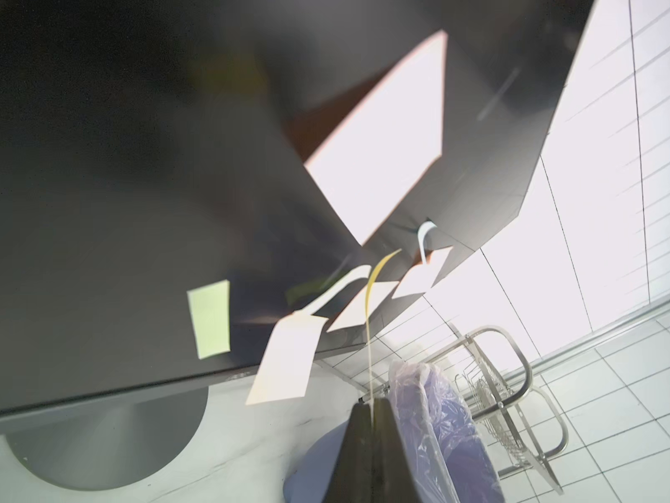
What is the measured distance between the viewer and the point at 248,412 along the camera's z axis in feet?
1.581

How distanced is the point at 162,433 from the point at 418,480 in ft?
1.025

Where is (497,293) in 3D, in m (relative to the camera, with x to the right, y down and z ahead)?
(0.392, 0.094, 0.649)

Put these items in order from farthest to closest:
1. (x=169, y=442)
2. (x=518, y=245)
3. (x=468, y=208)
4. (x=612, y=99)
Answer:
(x=518, y=245) > (x=612, y=99) > (x=169, y=442) > (x=468, y=208)

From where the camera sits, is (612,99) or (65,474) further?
(612,99)

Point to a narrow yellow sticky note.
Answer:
(368,331)

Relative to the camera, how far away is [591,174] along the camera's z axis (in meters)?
0.488

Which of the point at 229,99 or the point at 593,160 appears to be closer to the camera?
the point at 229,99

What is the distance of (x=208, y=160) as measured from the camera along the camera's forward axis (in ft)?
0.332

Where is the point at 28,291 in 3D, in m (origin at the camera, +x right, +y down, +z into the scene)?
(-0.104, 0.013, 0.105)

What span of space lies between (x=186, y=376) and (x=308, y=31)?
0.223 metres

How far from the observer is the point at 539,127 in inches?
8.88

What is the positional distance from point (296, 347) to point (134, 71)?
0.228m

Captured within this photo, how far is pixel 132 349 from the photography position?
0.525 ft

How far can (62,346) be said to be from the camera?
13.2 centimetres

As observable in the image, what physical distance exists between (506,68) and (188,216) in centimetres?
17.3

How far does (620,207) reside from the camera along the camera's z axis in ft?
1.753

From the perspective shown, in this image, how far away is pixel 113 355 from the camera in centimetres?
15.5

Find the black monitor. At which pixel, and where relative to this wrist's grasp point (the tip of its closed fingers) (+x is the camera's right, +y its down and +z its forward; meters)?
(75, 175), offset (-0.080, -0.071, -0.010)
